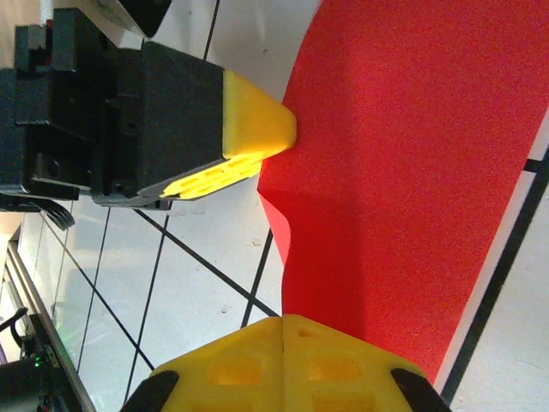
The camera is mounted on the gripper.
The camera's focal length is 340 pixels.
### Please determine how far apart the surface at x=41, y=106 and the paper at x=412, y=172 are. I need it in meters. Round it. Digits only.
0.13

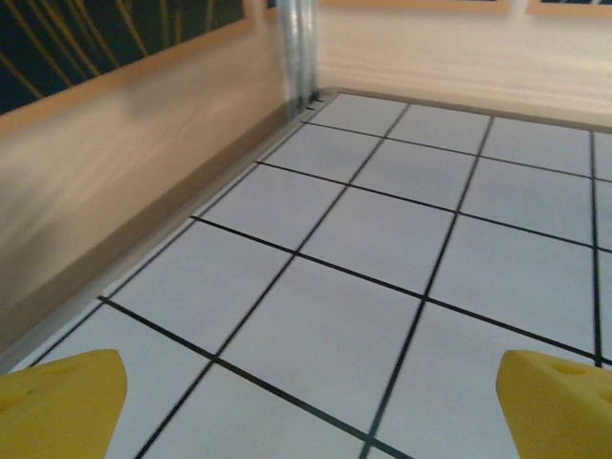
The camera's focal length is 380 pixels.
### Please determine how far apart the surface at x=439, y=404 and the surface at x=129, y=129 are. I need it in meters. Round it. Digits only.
0.33

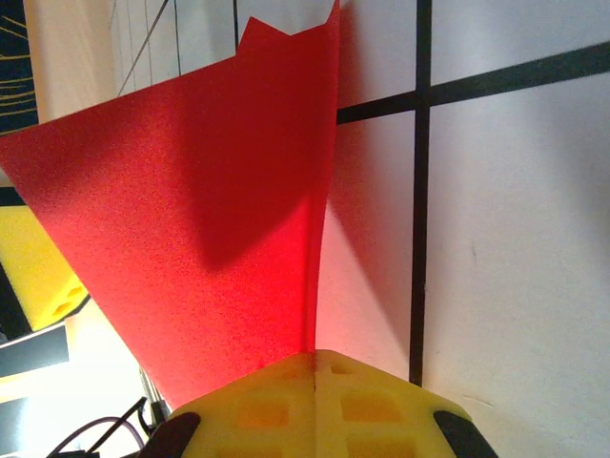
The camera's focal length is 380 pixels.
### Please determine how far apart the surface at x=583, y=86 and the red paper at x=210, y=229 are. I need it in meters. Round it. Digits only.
0.09

